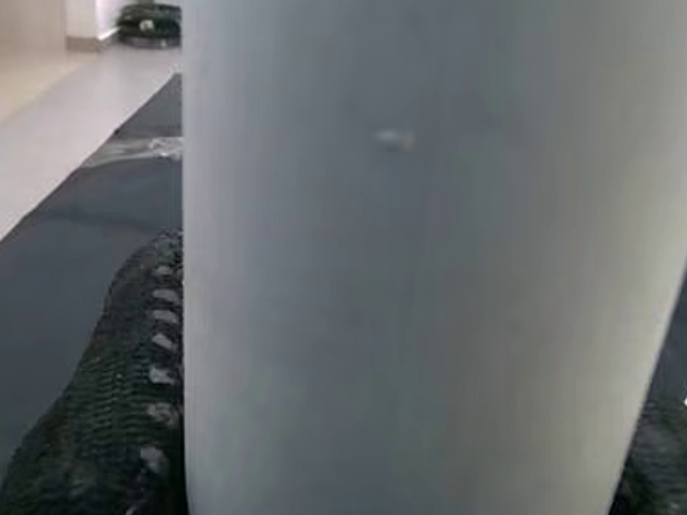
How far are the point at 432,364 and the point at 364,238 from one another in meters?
0.010

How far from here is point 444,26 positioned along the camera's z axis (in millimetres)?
50

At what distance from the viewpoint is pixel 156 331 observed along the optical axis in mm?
67

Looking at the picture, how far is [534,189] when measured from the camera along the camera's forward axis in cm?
5.4

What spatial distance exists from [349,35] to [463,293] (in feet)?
0.065

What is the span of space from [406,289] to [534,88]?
16 millimetres

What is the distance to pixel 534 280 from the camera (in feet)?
0.184

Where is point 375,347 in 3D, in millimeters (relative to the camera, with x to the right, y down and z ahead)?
(2, 6, 53)

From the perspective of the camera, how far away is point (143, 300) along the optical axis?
70 millimetres

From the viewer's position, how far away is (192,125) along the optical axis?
0.186 ft

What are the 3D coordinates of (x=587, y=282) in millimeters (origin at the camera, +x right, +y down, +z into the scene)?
(18, 2, 57)

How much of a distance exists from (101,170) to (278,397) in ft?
1.732

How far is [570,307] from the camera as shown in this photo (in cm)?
5.7

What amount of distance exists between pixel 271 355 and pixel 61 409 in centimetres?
2.1

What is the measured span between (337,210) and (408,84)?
10 millimetres

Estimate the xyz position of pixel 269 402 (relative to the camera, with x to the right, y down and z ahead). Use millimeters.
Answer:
(-5, 10, 53)

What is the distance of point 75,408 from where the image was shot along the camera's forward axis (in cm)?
6.0

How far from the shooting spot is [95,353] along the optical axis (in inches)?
2.58
